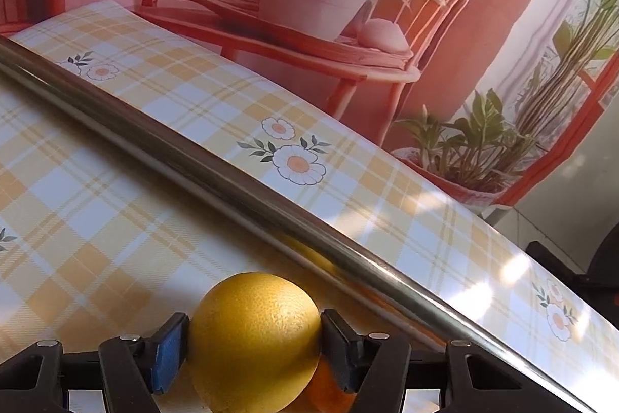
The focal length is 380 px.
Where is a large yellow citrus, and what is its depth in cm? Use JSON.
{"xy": [253, 335], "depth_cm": 11.5}
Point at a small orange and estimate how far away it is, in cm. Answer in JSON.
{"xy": [323, 392], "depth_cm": 15.7}
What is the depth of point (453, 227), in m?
0.275
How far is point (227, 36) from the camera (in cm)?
46.1
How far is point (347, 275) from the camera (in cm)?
19.5
